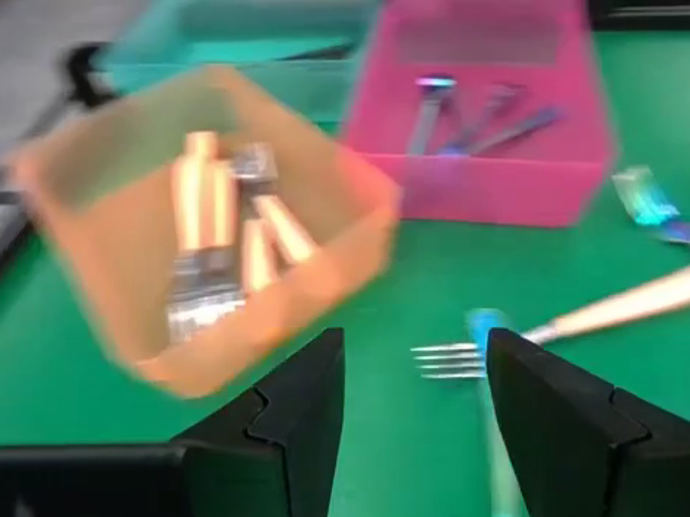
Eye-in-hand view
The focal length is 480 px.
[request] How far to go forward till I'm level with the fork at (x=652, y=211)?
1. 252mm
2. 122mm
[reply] 1
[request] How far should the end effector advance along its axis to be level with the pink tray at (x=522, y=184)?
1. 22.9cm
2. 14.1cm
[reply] 1
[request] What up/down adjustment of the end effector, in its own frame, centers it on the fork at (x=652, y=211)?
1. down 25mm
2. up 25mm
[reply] 1
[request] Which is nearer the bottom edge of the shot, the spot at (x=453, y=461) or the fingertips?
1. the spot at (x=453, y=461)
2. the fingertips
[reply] 1
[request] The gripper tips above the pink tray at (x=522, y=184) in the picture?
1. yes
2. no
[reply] 2
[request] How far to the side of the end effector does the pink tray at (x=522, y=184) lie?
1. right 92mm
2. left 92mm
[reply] 1
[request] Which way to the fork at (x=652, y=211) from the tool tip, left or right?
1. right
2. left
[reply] 1
